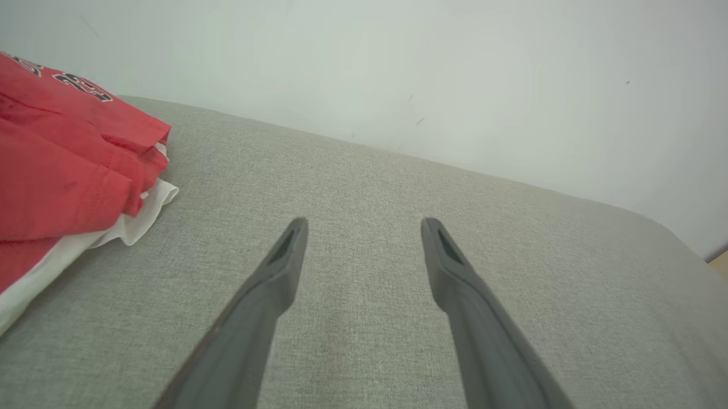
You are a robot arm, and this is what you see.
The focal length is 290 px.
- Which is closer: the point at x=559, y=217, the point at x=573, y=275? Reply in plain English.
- Looks like the point at x=573, y=275.
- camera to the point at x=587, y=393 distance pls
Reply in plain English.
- I'd estimate 19.5 centimetres.
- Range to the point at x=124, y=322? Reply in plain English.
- I'd say 14.7 centimetres.
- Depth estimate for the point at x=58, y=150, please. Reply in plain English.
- Somewhere near 12.8 centimetres.
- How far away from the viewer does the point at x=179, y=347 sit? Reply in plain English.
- Maybe 14.7 centimetres.
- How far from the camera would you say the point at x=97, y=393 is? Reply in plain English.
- About 12.4 centimetres.
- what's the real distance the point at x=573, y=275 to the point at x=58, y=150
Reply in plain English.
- Somewhere around 40.4 centimetres.
